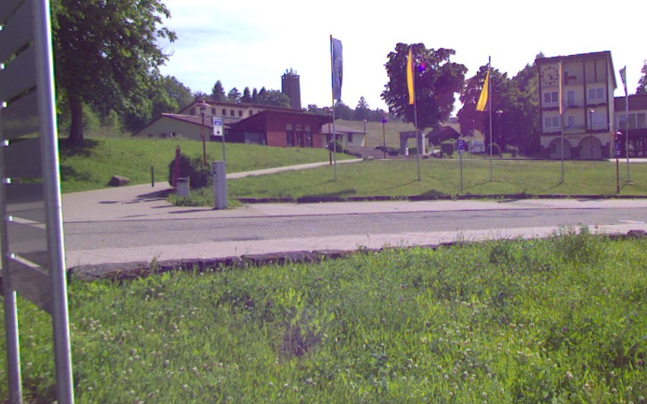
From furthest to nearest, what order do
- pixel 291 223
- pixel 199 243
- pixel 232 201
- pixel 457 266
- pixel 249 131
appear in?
pixel 249 131, pixel 232 201, pixel 291 223, pixel 199 243, pixel 457 266

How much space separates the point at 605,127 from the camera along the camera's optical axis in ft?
240

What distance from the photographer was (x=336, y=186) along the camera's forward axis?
30087 millimetres

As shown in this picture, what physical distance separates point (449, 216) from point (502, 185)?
1547cm

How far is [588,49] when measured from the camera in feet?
240

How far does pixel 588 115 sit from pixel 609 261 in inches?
2887

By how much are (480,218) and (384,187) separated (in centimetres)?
1162

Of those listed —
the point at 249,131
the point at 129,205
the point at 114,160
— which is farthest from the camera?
the point at 249,131

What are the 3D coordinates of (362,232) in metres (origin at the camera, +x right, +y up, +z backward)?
(0.93, -0.68, -14.70)

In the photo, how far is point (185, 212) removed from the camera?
1957 cm

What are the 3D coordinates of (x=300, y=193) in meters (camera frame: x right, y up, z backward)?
(-0.98, 0.38, -27.33)

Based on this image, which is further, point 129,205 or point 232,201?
point 232,201

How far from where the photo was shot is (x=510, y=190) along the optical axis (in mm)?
32787

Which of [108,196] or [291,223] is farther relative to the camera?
[108,196]

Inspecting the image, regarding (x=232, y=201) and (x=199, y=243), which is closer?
(x=199, y=243)

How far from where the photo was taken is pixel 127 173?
31031 millimetres

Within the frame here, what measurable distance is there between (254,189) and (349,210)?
264 inches

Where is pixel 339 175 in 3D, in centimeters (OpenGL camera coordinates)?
(83, 133, -3238)

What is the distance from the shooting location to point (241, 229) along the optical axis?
15316 mm

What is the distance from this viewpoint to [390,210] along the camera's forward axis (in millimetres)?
22555

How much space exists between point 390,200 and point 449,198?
3771 millimetres

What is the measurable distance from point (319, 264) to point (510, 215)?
1606cm

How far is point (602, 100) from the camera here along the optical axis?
73415mm
